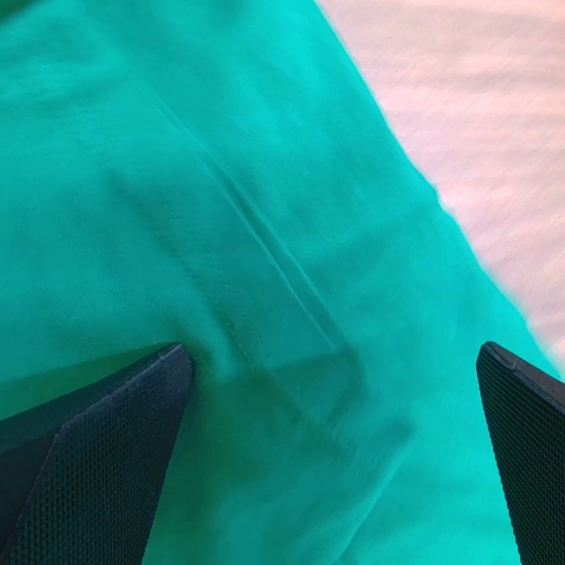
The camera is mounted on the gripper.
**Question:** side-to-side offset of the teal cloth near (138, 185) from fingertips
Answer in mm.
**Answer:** left by 55 mm

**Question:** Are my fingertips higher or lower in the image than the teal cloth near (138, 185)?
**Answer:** lower

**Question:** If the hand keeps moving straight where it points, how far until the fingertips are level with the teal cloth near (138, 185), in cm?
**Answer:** 3.5 cm

